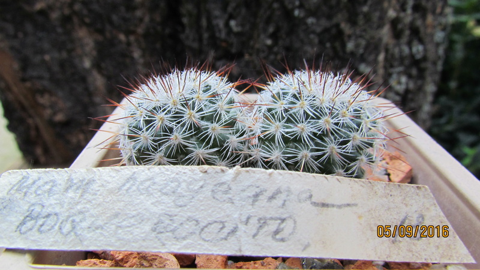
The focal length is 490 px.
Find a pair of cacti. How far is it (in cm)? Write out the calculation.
Location: (254, 128)
Edges: (117, 120), (386, 130)
Size in the image = sqrt((386 - 117)^2 + (130 - 120)^2) = 269 px
Physical size: about 7.2 cm
Distance from the camera = focal length * physical size / size in the image = 490 * 7.2 / 269 = 13.1 cm
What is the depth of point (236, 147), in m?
0.13
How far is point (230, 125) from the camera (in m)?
0.13
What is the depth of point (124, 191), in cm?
10.7
